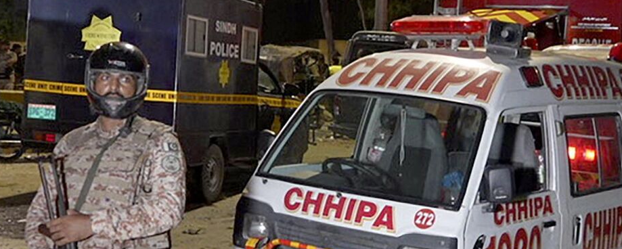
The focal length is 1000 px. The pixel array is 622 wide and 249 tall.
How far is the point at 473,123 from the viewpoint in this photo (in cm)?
543

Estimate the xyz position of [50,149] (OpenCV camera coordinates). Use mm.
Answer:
(-3168, 309, 12603)

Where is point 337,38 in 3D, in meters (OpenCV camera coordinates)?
(1.25, -3.99, 46.78)

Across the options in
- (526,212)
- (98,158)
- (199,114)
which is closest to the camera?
(98,158)

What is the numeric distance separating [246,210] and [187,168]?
697 centimetres

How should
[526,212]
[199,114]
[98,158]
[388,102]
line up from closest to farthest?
[98,158], [526,212], [388,102], [199,114]

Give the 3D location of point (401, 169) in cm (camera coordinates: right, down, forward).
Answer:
(50, 25, 554)

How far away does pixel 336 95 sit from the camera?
5.95m

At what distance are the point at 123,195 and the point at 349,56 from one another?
8088 millimetres

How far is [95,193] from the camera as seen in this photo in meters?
4.15

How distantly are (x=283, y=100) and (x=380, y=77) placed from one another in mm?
8183

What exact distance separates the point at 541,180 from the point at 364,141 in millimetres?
1334

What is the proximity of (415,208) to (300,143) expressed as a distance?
1180 millimetres

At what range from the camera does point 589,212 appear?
18.9ft

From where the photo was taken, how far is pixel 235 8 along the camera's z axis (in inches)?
501

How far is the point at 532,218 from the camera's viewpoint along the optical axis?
17.3ft

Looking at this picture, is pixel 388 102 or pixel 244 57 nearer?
pixel 388 102

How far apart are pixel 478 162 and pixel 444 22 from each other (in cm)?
626

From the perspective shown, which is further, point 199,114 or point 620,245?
point 199,114

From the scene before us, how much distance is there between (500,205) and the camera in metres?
5.06

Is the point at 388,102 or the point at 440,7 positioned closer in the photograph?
the point at 388,102

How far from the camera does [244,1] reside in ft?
42.5

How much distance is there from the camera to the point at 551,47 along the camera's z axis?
35.1 ft
